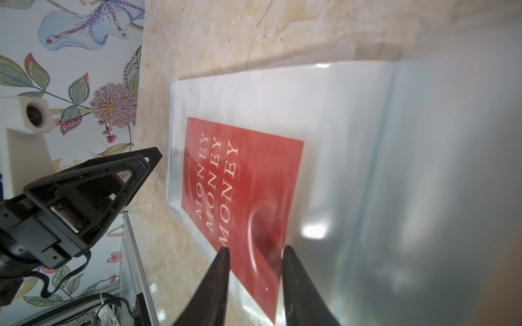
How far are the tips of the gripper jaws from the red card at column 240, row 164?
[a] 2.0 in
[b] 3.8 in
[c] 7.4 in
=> a
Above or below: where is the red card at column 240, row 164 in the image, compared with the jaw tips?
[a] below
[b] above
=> b
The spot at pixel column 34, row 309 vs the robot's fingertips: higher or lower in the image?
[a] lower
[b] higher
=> a
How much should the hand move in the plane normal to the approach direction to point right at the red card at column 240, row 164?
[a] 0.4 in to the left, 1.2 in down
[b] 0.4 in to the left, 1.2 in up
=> b
